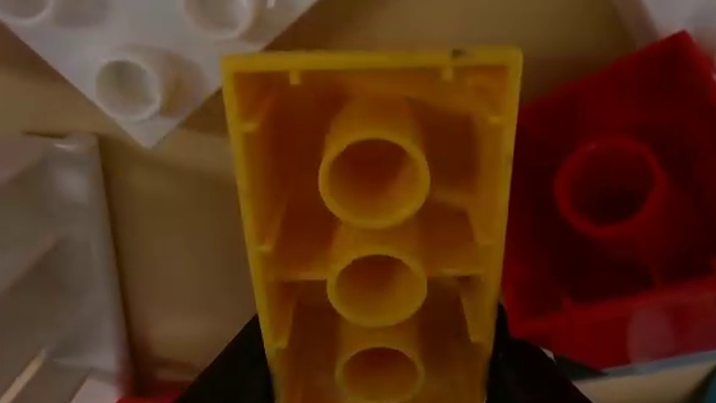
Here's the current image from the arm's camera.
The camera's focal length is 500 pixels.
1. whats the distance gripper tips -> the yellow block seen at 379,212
The fingertips are 39 mm from the yellow block seen at 379,212.
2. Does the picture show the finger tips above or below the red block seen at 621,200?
In the picture, the finger tips are below the red block seen at 621,200.
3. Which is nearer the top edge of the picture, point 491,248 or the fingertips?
Point 491,248 is nearer the top of the picture than the fingertips.
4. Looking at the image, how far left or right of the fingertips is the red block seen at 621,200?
Probably 35 mm to the right.
